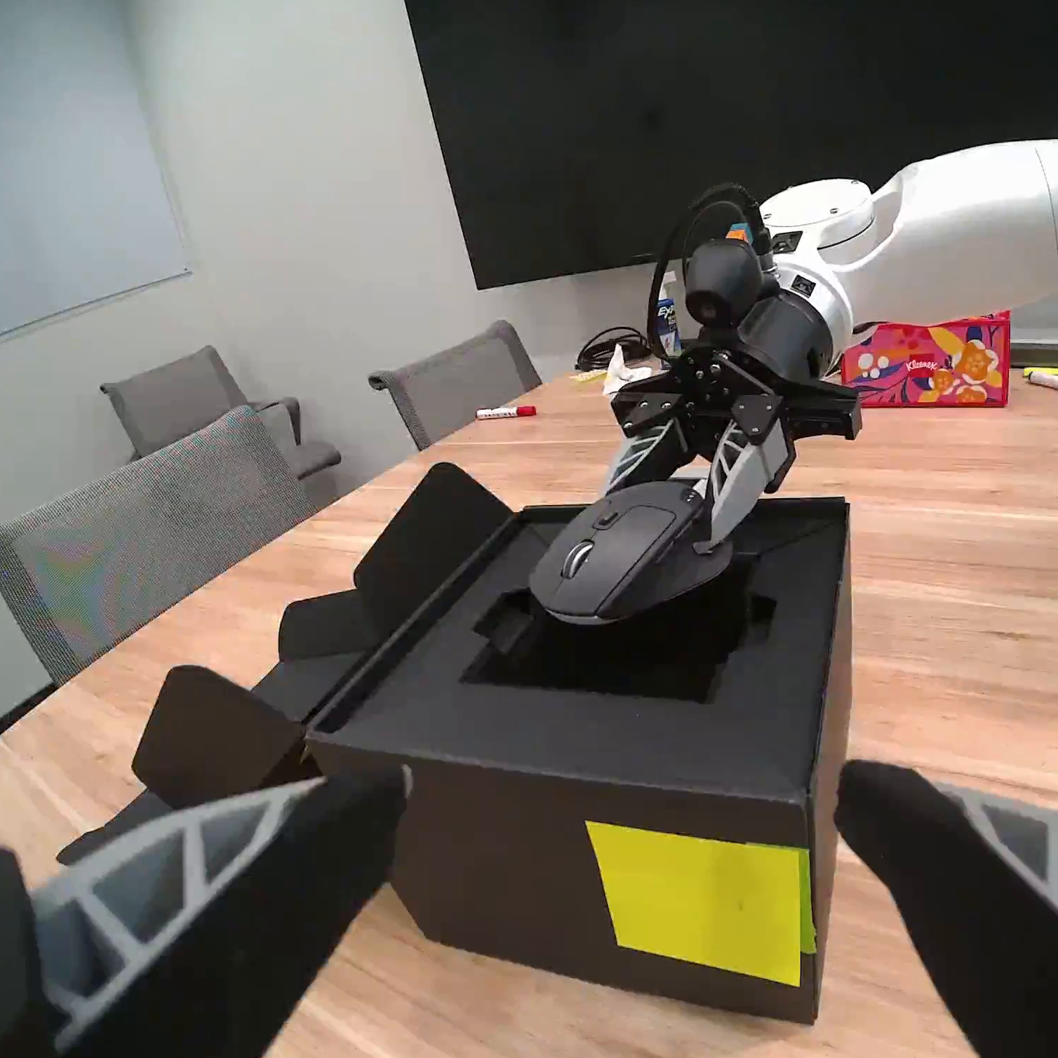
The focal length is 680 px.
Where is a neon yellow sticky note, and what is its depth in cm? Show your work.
Location: (701, 901)
Opposite edges: (604, 893), (810, 919)
Apparent size = √((810 − 604)² + (919 − 893)²) = 208 px
Physical size ≈ 8.0 cm
Distance from the camera = focal length × physical size / apparent size = 680 × 8.0 / 208 = 26.2 cm
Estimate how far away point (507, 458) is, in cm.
107.0
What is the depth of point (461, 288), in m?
1.801
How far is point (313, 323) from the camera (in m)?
2.141
